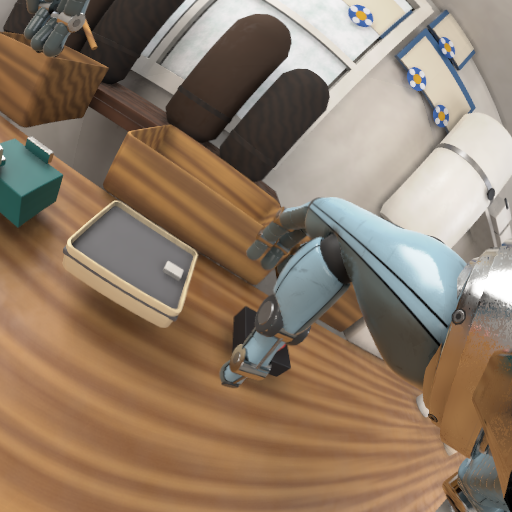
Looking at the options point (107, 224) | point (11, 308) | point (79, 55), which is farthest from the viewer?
point (79, 55)

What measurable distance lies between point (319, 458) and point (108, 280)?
0.416 metres

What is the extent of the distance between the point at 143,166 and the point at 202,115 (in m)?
0.429

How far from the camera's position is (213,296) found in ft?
1.462

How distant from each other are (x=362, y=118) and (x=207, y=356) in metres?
1.324

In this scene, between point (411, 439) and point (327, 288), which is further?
point (411, 439)

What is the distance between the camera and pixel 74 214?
0.328 metres

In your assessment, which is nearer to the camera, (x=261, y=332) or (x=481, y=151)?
(x=261, y=332)

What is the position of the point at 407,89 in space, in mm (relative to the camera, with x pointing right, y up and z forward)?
(858, 943, 956)

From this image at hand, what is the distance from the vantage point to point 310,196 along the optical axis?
1320 mm

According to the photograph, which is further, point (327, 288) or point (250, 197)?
point (250, 197)

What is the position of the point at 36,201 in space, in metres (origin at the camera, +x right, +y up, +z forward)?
(-0.286, 0.071, 0.219)

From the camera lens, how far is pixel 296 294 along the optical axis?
0.109 metres

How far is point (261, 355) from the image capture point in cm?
12.6

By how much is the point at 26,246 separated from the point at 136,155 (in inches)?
9.98

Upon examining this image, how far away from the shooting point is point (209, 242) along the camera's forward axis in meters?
0.492

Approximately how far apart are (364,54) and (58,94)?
1308 mm

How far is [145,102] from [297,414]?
1.120m

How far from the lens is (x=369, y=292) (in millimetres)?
69

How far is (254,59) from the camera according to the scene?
607 millimetres

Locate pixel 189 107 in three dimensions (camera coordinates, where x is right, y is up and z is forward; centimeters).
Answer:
(-22.0, 49.2, 68.0)

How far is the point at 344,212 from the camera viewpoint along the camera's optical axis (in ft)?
0.356

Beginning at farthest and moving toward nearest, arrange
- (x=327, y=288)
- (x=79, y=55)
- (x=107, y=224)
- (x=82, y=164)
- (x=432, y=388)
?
(x=82, y=164) → (x=79, y=55) → (x=107, y=224) → (x=327, y=288) → (x=432, y=388)
